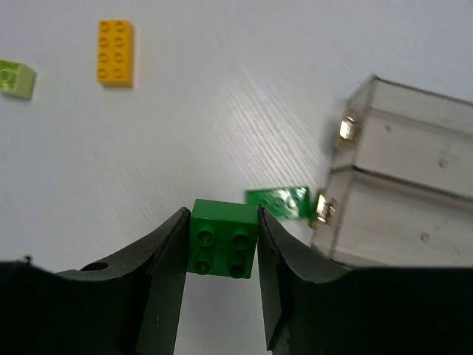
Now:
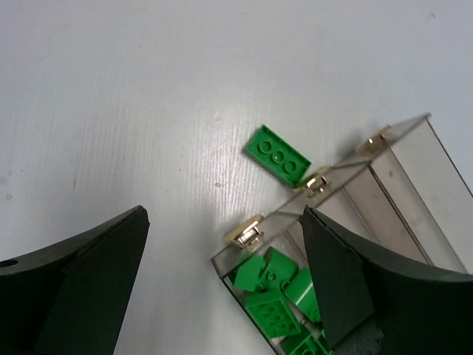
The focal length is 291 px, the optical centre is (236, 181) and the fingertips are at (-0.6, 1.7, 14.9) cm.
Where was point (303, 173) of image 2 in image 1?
[308, 199]
